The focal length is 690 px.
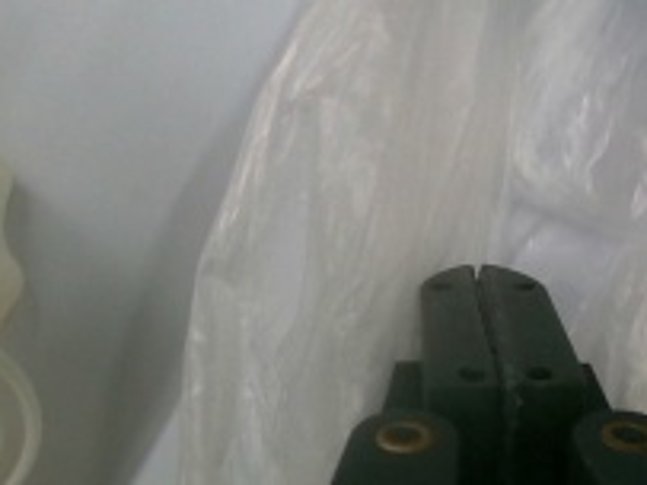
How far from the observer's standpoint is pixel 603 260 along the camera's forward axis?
0.111 metres

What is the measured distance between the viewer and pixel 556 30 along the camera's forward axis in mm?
126

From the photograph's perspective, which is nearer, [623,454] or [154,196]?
[623,454]

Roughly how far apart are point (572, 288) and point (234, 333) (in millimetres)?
55

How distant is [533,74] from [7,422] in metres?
0.101

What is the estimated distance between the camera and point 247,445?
98 mm

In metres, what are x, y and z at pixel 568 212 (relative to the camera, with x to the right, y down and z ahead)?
(0.042, -0.005, 0.115)

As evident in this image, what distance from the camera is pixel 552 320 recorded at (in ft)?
0.283

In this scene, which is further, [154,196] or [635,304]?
[154,196]

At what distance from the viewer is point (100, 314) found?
130mm

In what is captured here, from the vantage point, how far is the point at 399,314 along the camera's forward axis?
0.352 ft

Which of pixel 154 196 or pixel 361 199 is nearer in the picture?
pixel 361 199

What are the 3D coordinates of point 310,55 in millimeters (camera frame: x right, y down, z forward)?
(-2, -32, 124)

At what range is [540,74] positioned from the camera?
0.125 metres

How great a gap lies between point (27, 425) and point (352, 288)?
49mm

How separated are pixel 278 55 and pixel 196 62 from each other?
0.072 ft

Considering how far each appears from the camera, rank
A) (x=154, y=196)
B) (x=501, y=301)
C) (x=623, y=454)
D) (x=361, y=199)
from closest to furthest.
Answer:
(x=623, y=454), (x=501, y=301), (x=361, y=199), (x=154, y=196)

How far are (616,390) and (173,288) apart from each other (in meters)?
0.077

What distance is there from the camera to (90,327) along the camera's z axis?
129 millimetres

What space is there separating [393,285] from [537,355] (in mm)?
33

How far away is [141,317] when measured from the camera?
5.04 inches

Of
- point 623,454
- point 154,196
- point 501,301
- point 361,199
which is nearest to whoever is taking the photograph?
point 623,454

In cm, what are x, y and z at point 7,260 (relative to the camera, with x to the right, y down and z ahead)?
(-5.5, 0.3, 13.0)
